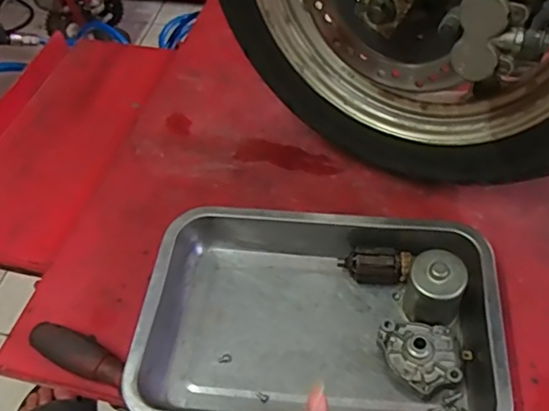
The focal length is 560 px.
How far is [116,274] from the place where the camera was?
1.942 ft

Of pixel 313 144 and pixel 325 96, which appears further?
pixel 313 144

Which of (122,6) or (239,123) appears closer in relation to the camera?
(239,123)

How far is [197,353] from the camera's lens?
0.523 metres

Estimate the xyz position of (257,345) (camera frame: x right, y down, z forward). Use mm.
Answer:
(-16, 129, 520)

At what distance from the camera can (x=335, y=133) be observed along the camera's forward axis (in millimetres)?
620

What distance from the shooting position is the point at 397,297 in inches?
21.23

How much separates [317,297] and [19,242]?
1.108 feet

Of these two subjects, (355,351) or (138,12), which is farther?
(138,12)

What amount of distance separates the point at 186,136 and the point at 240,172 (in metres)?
0.088

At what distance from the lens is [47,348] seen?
1.708 feet

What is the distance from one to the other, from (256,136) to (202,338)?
26.4cm

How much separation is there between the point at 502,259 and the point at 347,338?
0.583ft

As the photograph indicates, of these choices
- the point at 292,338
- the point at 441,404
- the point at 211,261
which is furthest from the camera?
the point at 211,261

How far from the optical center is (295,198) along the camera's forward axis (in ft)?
2.072

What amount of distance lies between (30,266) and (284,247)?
278 mm

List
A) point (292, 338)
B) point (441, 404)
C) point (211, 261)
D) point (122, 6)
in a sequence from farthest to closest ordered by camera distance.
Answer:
point (122, 6) > point (211, 261) > point (292, 338) > point (441, 404)

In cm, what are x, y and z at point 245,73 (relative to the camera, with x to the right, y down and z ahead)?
(-3.8, -17.4, 74.6)

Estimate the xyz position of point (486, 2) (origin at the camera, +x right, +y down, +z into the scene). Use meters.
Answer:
(0.140, -0.135, 0.365)

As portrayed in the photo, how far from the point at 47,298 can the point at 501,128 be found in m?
0.471

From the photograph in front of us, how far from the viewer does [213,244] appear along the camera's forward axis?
0.585 meters

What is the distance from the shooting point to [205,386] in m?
0.510

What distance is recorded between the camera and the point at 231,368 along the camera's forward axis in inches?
20.19
